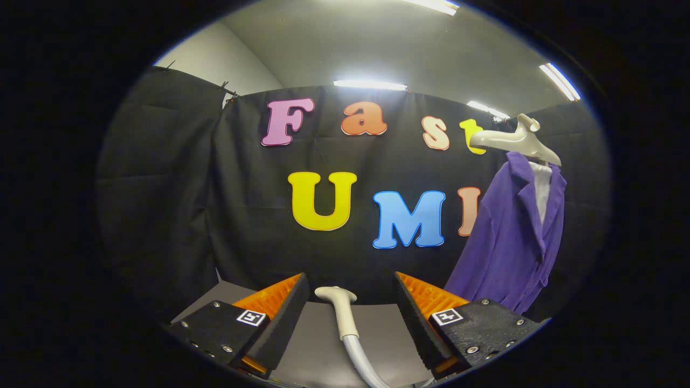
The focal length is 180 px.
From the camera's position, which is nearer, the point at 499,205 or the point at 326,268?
the point at 499,205

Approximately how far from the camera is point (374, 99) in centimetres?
81.5

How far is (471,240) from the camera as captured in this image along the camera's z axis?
279 millimetres

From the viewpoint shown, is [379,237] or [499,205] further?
[379,237]

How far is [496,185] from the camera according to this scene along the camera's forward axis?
0.25 meters

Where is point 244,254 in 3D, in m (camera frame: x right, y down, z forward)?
(-0.511, 0.295, 0.712)

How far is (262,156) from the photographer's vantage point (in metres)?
0.74

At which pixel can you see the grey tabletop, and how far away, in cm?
(377, 328), 27.8 cm

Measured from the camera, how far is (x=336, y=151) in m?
0.80

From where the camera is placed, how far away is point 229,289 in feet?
1.13

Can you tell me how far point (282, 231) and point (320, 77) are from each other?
8.255 ft

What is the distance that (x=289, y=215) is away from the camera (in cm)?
77.9

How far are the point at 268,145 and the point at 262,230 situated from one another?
464 millimetres

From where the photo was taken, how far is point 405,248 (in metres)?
0.80

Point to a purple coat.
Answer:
(506, 242)

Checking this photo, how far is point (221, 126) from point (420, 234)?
1.18 m

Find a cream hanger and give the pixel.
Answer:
(515, 139)

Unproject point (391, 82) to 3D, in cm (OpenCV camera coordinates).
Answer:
(64.9, -211.7, 210.5)

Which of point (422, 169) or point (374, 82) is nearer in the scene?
point (422, 169)

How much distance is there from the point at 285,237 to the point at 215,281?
0.48 m
